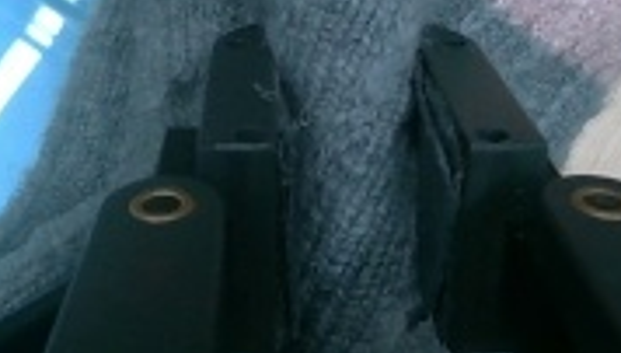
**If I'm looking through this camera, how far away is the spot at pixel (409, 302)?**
10.0 centimeters

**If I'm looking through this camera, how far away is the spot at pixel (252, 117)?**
8.6 centimeters

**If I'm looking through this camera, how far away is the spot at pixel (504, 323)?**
8.7 centimeters

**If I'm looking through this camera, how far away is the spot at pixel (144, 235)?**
7.1 centimeters

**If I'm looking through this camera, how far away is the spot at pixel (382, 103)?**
9.8 centimeters

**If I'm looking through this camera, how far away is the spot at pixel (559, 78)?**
12.9 centimeters

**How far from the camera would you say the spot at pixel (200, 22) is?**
11.6 centimeters

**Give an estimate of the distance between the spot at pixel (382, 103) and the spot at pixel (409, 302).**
2.6 centimeters

